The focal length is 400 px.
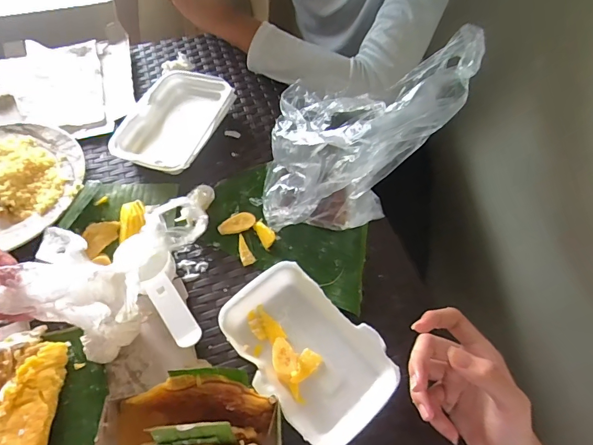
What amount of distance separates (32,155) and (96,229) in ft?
0.52

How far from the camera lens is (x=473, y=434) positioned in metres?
0.37

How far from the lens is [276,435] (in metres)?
0.36

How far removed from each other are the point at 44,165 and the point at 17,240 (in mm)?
118

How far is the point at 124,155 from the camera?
534 mm

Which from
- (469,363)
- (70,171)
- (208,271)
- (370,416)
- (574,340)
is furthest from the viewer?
(574,340)

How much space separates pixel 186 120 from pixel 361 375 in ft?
1.36

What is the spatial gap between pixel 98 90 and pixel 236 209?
1.104 feet

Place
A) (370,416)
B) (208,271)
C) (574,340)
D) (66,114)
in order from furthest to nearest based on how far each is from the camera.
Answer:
(574,340)
(66,114)
(208,271)
(370,416)

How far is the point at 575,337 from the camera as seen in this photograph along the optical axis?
72.5 cm

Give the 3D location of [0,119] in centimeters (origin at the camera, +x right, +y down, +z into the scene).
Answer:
(-44.9, -15.6, 60.7)

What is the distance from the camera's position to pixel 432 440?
0.39m

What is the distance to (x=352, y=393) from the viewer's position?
0.41 meters

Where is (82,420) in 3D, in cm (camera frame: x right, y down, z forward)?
(-20.7, 19.1, 38.6)

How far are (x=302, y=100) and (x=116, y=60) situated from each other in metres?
0.40

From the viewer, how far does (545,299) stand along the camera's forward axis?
78.6cm

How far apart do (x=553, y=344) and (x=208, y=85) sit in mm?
802

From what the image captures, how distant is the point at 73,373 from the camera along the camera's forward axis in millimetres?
408

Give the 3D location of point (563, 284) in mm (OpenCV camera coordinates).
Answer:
(487, 112, 728)

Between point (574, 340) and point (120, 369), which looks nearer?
point (120, 369)

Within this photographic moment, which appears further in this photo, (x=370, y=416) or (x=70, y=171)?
(x=70, y=171)

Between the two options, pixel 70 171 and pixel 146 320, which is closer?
pixel 146 320

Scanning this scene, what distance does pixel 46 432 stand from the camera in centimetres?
36.9
